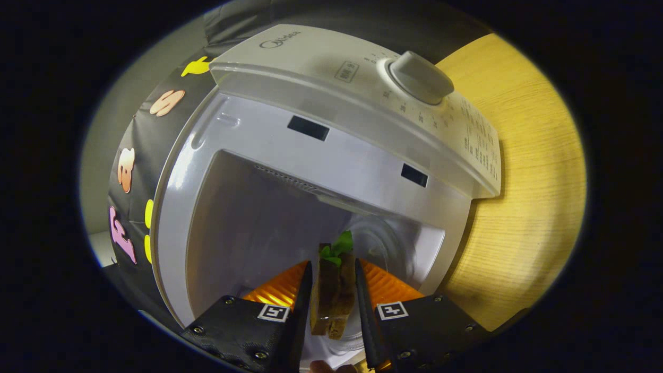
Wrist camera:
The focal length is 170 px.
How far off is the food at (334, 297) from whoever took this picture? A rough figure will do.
10 cm.

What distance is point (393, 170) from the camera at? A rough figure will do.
10 cm.

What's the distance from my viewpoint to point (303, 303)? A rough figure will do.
7 cm.

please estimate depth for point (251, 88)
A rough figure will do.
8 cm.

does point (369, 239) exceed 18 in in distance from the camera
No.

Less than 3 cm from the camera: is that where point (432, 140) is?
No.

